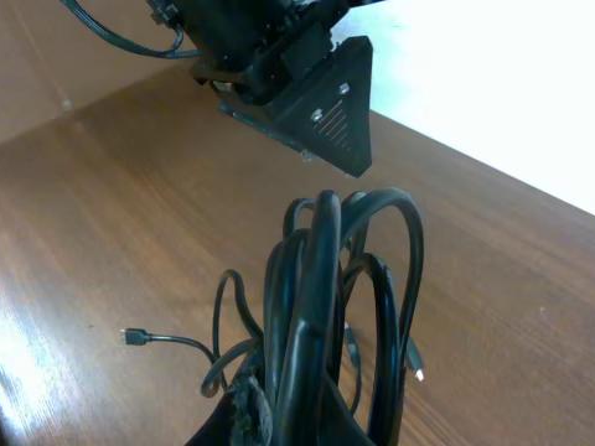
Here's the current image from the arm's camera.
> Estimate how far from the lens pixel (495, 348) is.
approximately 18.1 in
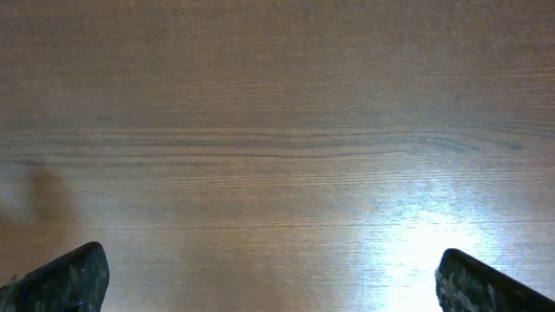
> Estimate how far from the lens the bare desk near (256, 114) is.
approximately 12.1 in
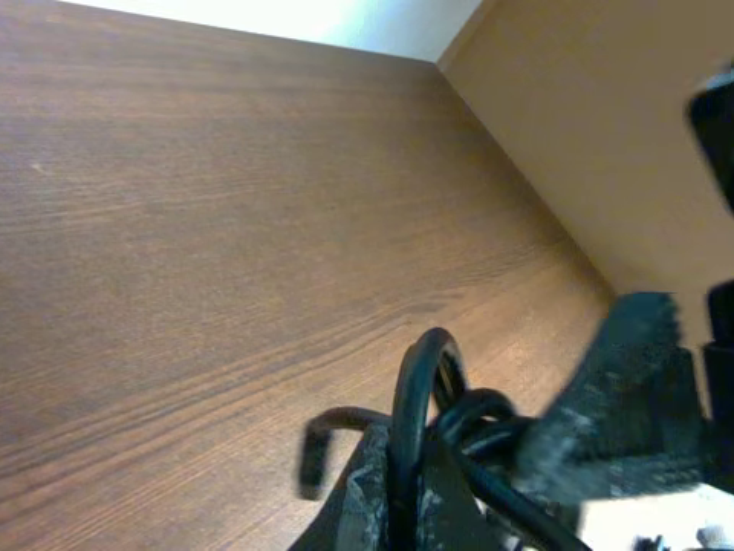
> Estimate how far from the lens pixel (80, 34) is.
approximately 18.9 in
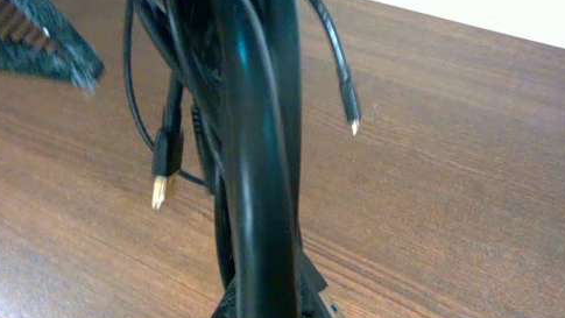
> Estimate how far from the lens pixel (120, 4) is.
approximately 23.8 in
